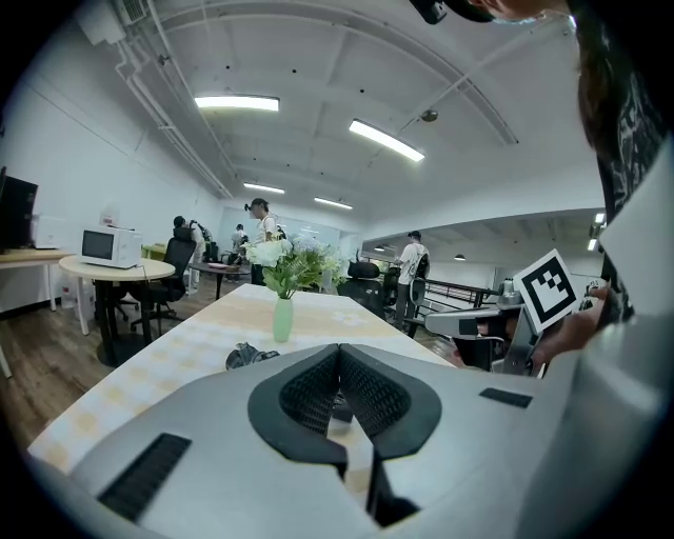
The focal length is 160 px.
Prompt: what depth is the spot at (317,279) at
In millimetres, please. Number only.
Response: 465

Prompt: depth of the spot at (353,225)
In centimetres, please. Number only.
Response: 674.8

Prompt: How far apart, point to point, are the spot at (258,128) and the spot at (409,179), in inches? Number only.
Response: 177.0

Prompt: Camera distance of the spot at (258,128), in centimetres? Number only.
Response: 307.0

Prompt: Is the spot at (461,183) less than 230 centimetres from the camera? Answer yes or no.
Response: no

